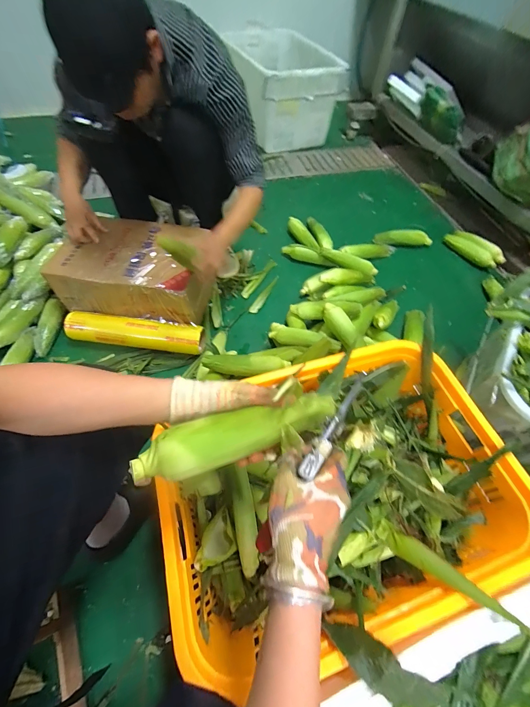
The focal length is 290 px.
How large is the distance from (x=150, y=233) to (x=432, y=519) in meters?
1.026

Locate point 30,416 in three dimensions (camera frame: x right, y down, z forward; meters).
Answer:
(-0.250, 0.067, 0.310)

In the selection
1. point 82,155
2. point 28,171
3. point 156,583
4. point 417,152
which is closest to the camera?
point 156,583

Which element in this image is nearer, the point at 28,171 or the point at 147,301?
the point at 147,301

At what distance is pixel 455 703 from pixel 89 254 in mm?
1288

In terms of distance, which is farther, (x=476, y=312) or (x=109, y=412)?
(x=476, y=312)

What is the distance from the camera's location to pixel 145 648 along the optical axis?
574mm

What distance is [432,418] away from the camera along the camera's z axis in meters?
0.621

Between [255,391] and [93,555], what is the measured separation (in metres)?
0.639

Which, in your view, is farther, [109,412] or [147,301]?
[147,301]

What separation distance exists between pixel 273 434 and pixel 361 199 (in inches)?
59.79

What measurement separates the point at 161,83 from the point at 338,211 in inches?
41.04

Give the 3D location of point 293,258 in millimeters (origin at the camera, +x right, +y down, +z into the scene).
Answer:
(116, -393, 1201)

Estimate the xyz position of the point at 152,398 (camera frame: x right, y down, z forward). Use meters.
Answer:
(-0.131, 0.052, 0.339)

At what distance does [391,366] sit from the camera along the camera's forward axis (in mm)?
661

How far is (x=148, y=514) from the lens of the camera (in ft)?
2.183

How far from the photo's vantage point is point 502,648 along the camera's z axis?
502 mm

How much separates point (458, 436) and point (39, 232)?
145.7 centimetres

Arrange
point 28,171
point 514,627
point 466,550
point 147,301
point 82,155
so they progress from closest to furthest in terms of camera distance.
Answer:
point 514,627 < point 466,550 < point 147,301 < point 82,155 < point 28,171

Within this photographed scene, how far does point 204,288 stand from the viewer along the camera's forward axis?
2.932 feet

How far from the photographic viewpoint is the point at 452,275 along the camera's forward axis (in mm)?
1198

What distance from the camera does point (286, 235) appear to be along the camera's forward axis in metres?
1.316

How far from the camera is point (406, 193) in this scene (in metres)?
1.452
